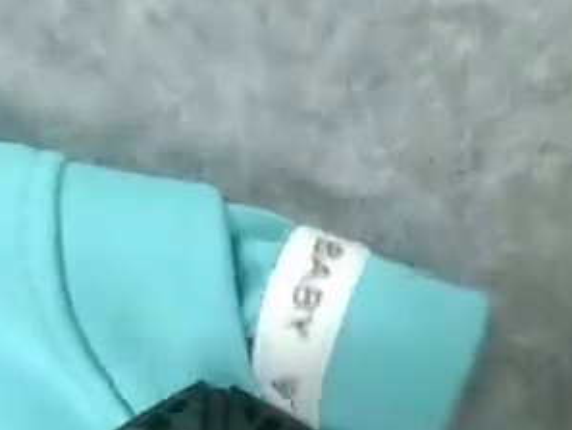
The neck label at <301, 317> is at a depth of 11.6 cm.
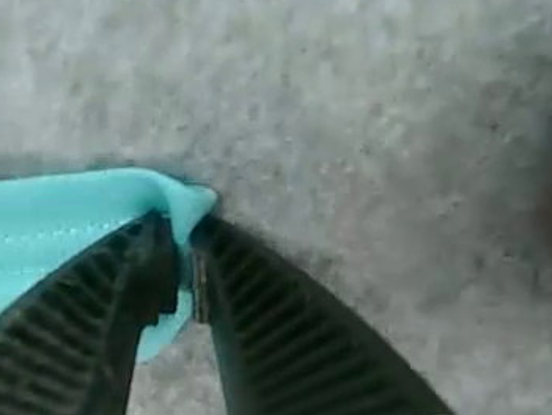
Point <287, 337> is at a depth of 10.0 cm.
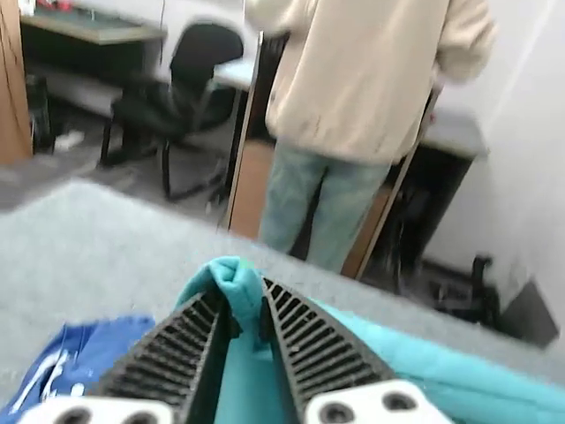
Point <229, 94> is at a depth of 189.4 cm.
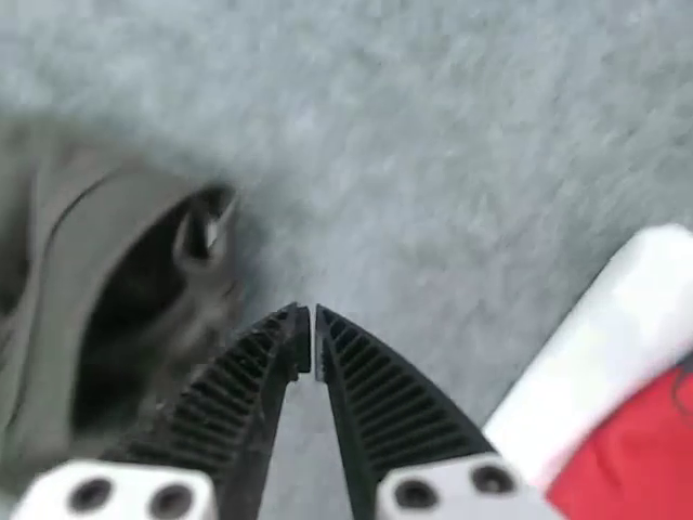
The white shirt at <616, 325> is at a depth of 15.8 cm.
